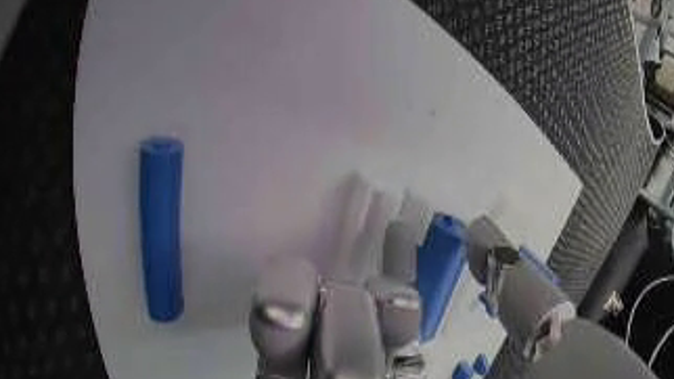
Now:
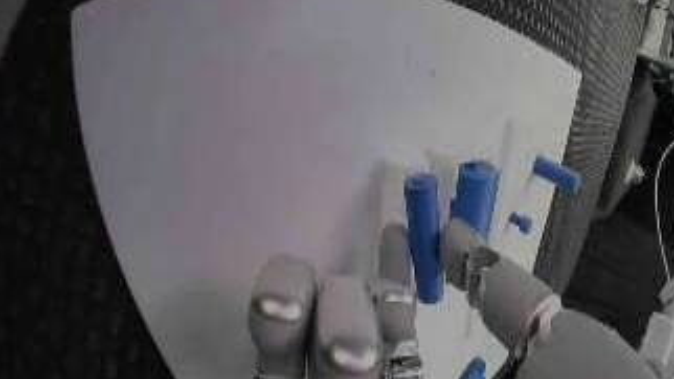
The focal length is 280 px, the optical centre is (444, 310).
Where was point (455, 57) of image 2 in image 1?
[461, 110]
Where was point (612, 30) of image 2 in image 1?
[621, 158]
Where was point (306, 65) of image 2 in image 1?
[313, 44]
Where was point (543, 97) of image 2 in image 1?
[539, 190]
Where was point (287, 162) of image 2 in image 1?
[266, 128]
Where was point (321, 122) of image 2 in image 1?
[310, 106]
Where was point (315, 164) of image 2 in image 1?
[292, 144]
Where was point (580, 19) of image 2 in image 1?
[593, 134]
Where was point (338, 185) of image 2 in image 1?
[309, 177]
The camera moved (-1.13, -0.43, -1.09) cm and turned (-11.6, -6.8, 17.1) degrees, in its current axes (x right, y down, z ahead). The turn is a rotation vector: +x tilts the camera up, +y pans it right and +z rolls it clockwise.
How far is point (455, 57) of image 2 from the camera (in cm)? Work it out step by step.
Same point in image 1: (461, 110)
Lens distortion: too large to triangulate
Depth: about 12.5 cm
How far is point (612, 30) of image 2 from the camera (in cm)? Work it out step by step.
Same point in image 1: (621, 158)
Lens distortion: too large to triangulate
Depth: about 28.0 cm
